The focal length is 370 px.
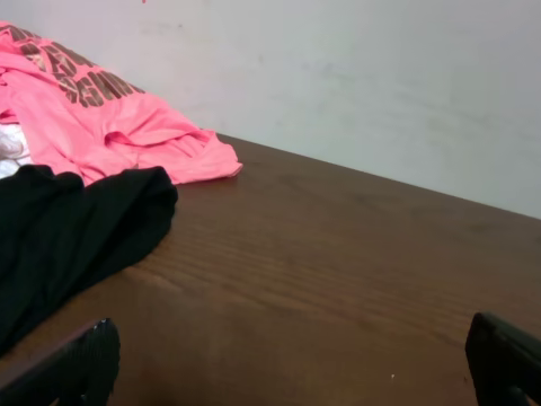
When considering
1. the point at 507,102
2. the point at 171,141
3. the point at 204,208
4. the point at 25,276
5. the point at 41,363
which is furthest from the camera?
the point at 507,102

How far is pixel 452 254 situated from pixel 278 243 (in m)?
0.250

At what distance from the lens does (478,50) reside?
0.529 meters

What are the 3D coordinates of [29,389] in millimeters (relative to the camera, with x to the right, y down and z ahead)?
(-45, 35, 70)

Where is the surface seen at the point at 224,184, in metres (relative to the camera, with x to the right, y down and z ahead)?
(-0.059, -0.024, 0.482)

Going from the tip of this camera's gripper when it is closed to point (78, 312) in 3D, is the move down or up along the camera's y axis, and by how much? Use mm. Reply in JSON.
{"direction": "down", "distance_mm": 47}

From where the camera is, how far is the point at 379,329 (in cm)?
33.8

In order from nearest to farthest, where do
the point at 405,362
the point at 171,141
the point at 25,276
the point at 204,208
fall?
the point at 25,276 → the point at 405,362 → the point at 204,208 → the point at 171,141

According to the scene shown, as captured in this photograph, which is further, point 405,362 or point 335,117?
point 335,117

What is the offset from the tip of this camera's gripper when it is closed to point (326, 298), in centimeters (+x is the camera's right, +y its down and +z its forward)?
(5.1, 5.9, 25.9)

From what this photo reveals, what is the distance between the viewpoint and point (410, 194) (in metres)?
0.611

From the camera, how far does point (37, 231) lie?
26.6cm

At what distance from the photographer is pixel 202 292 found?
321mm

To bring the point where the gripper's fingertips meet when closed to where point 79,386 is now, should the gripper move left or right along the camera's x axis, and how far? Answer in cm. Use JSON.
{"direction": "left", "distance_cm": 4.7}

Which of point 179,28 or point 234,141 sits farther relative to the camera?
point 234,141

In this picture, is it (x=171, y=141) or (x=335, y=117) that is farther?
(x=335, y=117)

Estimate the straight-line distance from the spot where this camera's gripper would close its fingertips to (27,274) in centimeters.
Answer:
22.3

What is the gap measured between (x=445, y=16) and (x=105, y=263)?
0.538 metres

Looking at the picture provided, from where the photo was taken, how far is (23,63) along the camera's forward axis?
1.587 feet

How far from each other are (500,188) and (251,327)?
22.35 inches

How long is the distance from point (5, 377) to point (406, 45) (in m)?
0.588

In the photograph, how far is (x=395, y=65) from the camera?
545 millimetres

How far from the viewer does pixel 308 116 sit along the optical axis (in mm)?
590

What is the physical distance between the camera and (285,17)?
1.701ft

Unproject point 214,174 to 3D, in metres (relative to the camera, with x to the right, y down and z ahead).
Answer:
(-0.071, -0.037, 0.476)

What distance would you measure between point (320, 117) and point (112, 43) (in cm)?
33.1

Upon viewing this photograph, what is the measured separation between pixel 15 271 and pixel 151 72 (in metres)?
0.402
